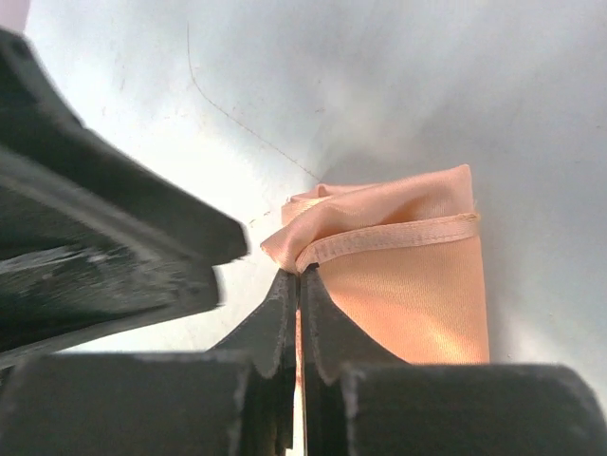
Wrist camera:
Which sits closer to the camera, the spot at pixel (380, 190) or the spot at pixel (283, 337), in this frame?
spot at pixel (283, 337)
Depth estimate for the spot at pixel (540, 226), please. Report lengths in m. A rough figure will do. Leave out the unit.
0.14
What is the distance between the spot at pixel (540, 226) and the spot at pixel (146, 102), measured point to point? Report lengths in m. A rough figure will do. Leave out the unit.
0.24
please estimate depth for the spot at pixel (249, 213)
Report lengths in m. A rough figure will do. Leave out the unit.
0.22
What is the distance between the camera and the spot at pixel (261, 50)? Report lengths in m. A rough figure will do. Leave out the unit.
0.21
Camera distance of the spot at pixel (144, 427)? Report lengths in m. A rough figure will do. Leave out the unit.
0.03
How far back from the lens is the spot at pixel (146, 102)? Report lengths in m. A rough figure will do. Leave out the unit.
0.27
